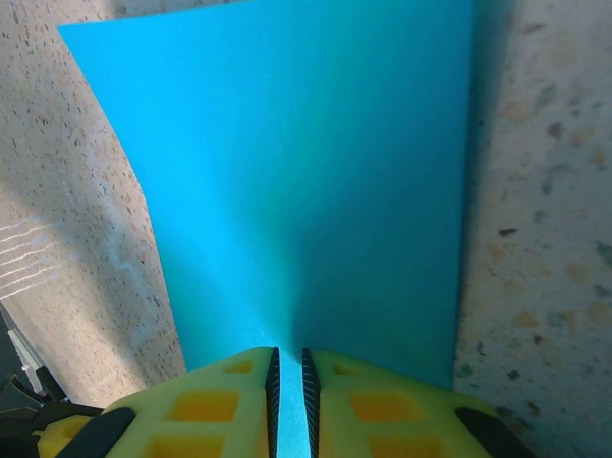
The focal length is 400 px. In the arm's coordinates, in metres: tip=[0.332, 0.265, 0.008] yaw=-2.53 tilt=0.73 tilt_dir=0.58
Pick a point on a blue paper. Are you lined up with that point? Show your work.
Blue paper: at (289, 126)
Where the gripper would land if it went straight down: (302, 358)
Gap right in the picture ≈ -0.002 m
Gap up in the picture ≈ 0.054 m
Picture right, in the arm's axes = (cos(yaw), sin(yaw)) = (cos(-2.53), sin(-2.53)) = (-0.819, -0.574)
Picture up, in the arm's axes = (-sin(yaw), cos(yaw)) = (0.574, -0.819)
Move = gap right × picture right + gap up × picture up = -0.002 × (-0.819, -0.574) + 0.054 × (0.574, -0.819) = (0.033, -0.043) m
Goal = tip + move = (0.332, 0.265) + (0.033, -0.043) = (0.365, 0.222) m
Distance to move = √(0.033² + (-0.043)²) = 0.054 m
Lined up (within 0.02 m)? 0.054 ≥ 0.02, so no
